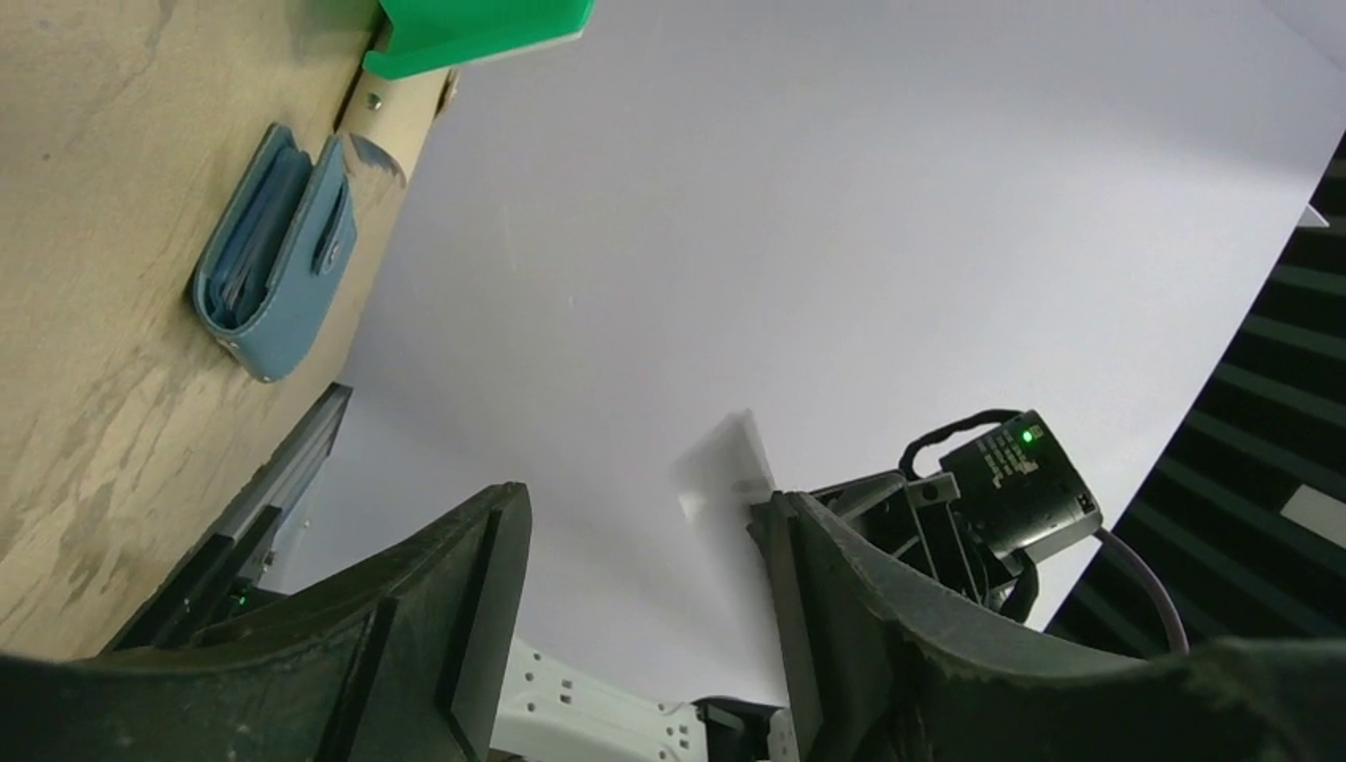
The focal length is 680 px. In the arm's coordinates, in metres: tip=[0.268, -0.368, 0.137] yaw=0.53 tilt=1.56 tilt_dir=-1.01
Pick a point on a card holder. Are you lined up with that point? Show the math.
Card holder: at (283, 238)
Going straight down, the gripper lands: left of the image
Offset right in the image ≈ -0.053 m, ignoring height (the point only appears right of the landing spot because of the viewpoint)
Offset up in the image ≈ -0.101 m
Image right, in the arm's axes = (cos(yaw), sin(yaw)) = (cos(0.53), sin(0.53)) = (0.863, 0.506)
Image up, in the arm's axes = (-sin(yaw), cos(yaw)) = (-0.506, 0.863)
Move = offset right × image right + offset up × image up = -0.053 × (0.863, 0.506) + (-0.101) × (-0.506, 0.863) = (0.005, -0.114) m
New position = tip + move = (0.268, -0.368) + (0.005, -0.114) = (0.273, -0.482) m
Length of the move = √(0.005² + (-0.114)²) = 0.114 m
Lined up (within 0.02 m)? 0.114 ≥ 0.02, so no
